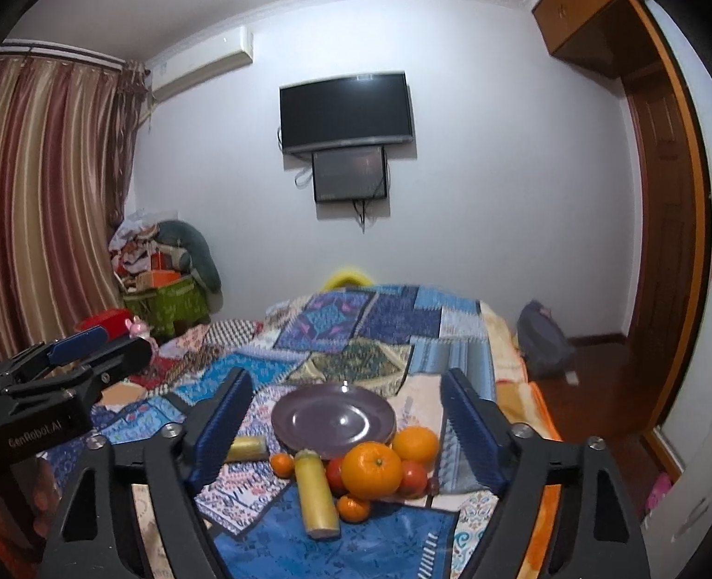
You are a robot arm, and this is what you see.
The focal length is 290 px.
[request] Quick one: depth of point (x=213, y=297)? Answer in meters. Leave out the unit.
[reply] 1.792
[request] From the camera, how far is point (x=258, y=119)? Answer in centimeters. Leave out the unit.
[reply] 145.9
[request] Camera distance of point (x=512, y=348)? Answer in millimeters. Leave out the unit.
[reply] 692
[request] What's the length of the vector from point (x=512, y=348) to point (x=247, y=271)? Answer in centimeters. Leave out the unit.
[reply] 153.6
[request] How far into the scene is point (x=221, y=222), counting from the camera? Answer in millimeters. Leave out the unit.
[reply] 1655
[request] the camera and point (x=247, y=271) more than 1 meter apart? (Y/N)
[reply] Y
